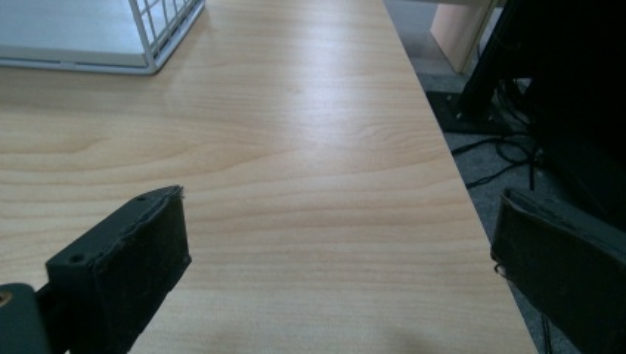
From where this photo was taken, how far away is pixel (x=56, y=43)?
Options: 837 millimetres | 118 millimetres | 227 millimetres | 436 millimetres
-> 227 millimetres
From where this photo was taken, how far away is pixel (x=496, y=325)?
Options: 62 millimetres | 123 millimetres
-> 123 millimetres
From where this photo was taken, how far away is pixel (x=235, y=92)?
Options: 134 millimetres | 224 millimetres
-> 224 millimetres
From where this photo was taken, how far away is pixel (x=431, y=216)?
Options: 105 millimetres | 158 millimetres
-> 158 millimetres
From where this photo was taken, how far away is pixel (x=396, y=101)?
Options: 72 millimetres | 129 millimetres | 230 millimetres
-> 230 millimetres
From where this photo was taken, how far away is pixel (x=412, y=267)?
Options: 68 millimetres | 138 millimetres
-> 138 millimetres
